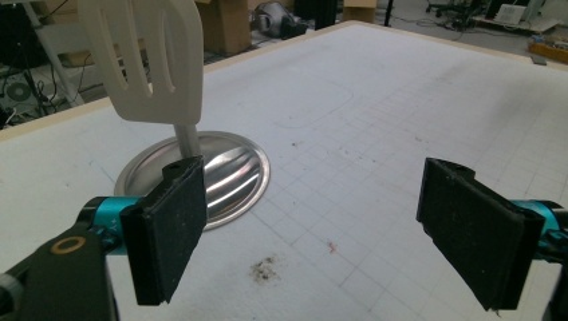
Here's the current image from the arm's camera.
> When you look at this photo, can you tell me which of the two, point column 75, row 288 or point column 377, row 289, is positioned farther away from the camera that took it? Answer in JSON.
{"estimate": "point column 377, row 289"}
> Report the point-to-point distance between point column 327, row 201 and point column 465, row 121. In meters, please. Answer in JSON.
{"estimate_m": 0.240}
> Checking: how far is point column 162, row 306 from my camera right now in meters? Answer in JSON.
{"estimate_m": 0.191}
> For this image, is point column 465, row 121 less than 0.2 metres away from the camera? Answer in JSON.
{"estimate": false}
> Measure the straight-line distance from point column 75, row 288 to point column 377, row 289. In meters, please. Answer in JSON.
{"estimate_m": 0.195}
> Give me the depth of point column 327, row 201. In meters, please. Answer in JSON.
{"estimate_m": 0.264}
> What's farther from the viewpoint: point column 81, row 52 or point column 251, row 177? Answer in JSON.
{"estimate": "point column 81, row 52"}
